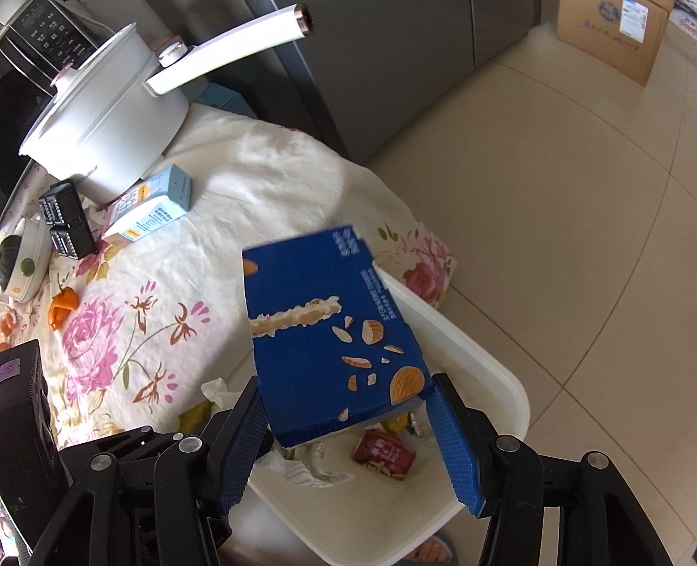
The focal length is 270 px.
I need to know: is point (143,335) over 12 centimeters from the camera? yes
Locate a light blue carton with one point. Don't guess: give "None" if it isn't shown. (150,209)
Locate the dark blue snack box and estimate the distance from the camera (centimeters). Don't guess: give "None" if it isn't shown. (327,343), 9.0 centimeters
Of point (456,74) and point (362,85), which sits deeper in the scene? point (456,74)
